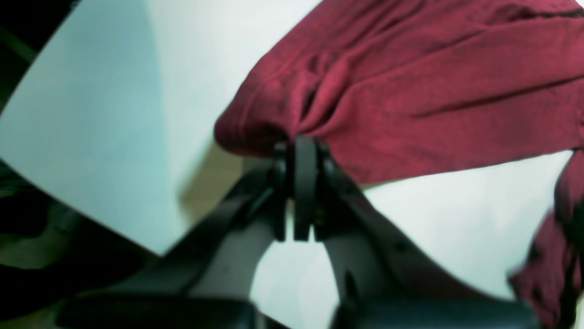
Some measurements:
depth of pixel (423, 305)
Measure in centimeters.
3.8 cm
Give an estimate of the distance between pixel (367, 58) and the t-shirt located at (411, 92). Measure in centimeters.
5.3 cm
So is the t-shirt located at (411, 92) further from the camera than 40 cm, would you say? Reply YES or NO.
NO
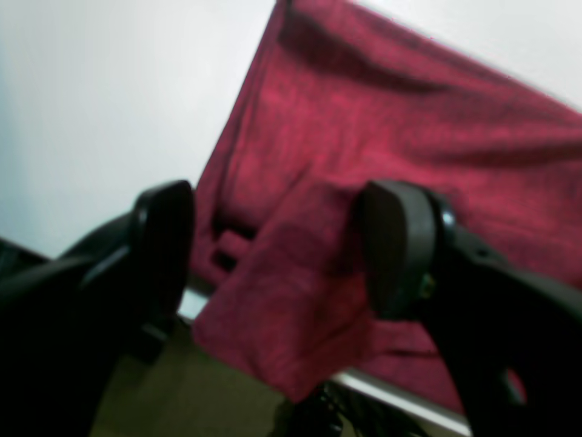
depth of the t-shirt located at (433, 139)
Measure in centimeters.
14.8 cm
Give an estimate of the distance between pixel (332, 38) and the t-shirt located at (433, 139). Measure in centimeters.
6.2 cm
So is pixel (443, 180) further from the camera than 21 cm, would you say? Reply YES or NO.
NO
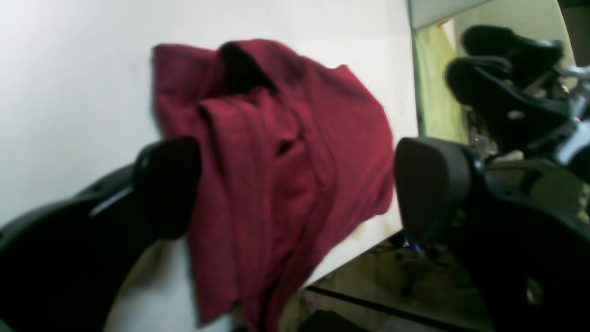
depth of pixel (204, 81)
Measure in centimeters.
14.1 cm
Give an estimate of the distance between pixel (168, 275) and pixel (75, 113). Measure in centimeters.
8.8 cm
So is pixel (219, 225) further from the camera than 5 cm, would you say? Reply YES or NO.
YES
